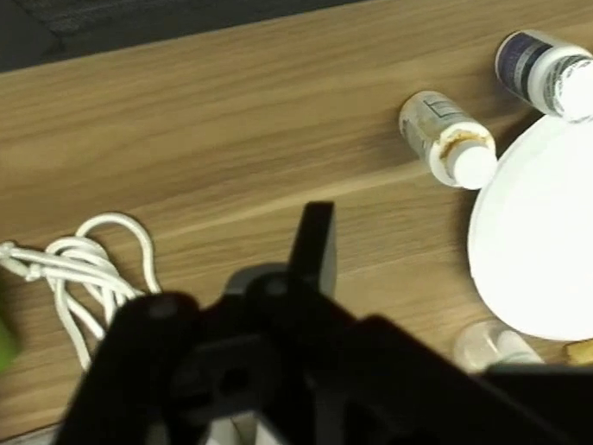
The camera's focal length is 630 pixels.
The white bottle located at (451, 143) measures 3.8 cm across.
